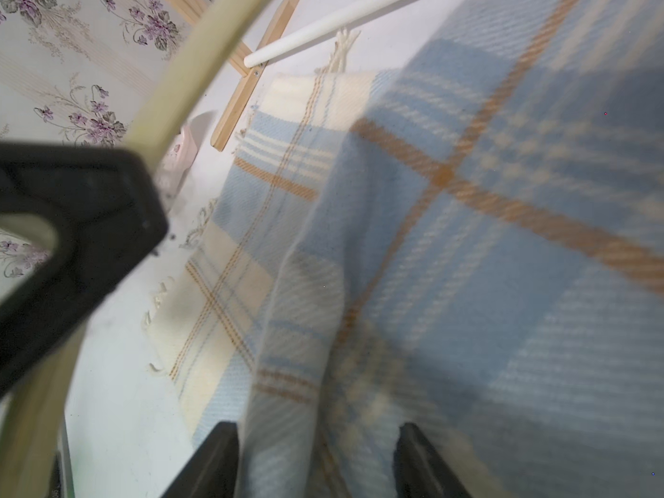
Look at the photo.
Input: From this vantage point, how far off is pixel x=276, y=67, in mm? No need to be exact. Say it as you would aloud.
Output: three hundred eighty-eight millimetres
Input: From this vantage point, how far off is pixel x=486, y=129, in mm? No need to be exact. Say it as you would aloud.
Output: one hundred eighteen millimetres
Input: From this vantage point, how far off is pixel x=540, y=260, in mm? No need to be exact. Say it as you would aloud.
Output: ninety-eight millimetres
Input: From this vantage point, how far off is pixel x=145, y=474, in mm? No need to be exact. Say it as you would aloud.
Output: two hundred thirty-five millimetres
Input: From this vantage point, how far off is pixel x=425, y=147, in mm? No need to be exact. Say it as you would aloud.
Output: one hundred twenty-eight millimetres
